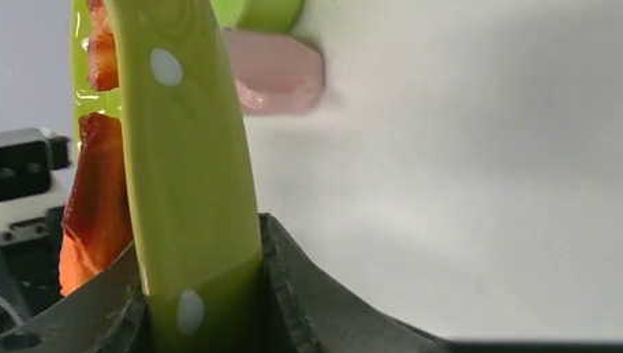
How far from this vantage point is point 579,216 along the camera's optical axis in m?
0.353

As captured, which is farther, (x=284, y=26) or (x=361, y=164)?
(x=284, y=26)

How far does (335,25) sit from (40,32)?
0.415m

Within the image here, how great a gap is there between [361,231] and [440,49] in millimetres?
169

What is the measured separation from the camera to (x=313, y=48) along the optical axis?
22.85 inches

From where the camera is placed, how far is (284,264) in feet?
0.356

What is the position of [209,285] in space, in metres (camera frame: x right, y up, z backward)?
(-0.018, -0.019, -0.103)

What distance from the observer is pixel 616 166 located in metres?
0.335

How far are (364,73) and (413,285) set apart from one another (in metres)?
0.180

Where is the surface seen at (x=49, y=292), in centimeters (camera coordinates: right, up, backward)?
(-16.0, -7.1, -34.3)

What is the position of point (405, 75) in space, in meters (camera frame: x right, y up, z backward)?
(0.070, 0.078, -0.471)

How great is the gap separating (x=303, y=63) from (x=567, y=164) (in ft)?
0.853

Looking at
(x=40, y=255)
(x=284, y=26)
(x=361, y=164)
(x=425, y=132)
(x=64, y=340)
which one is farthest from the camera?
(x=284, y=26)

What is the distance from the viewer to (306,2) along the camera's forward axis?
0.588m

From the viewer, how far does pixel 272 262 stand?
11.1 cm

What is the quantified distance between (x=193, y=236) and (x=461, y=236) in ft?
1.141

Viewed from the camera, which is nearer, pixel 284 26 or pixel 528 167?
pixel 528 167

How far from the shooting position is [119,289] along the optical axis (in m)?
0.092

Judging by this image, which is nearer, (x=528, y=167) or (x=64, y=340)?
(x=64, y=340)

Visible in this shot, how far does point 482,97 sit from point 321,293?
13.32 inches

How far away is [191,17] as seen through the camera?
0.375ft

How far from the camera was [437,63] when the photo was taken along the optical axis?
0.441 meters

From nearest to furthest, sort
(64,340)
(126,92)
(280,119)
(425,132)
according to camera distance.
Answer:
(64,340) < (126,92) < (425,132) < (280,119)
